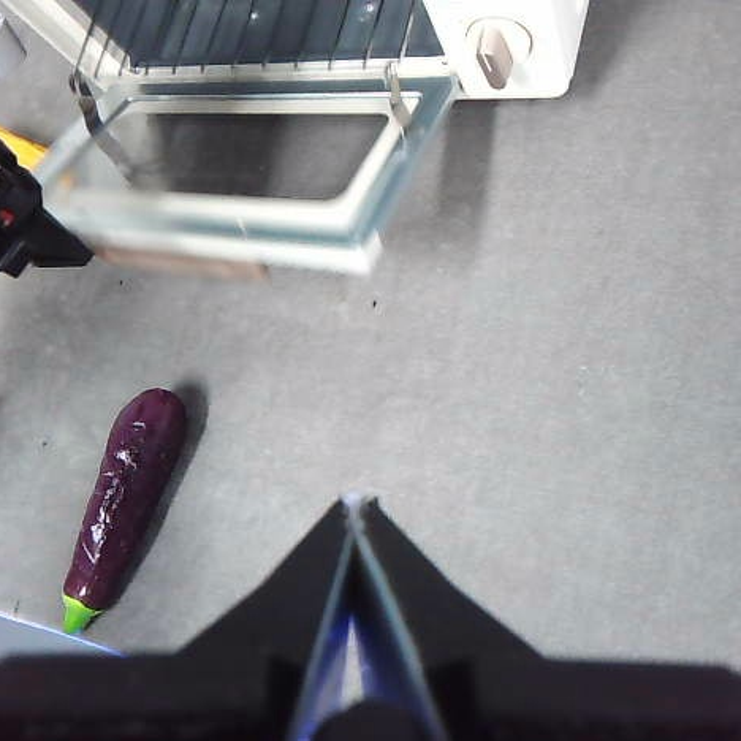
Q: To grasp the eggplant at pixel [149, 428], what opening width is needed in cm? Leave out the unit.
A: 4.0
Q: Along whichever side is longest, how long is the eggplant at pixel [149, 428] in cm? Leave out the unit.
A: 16.4
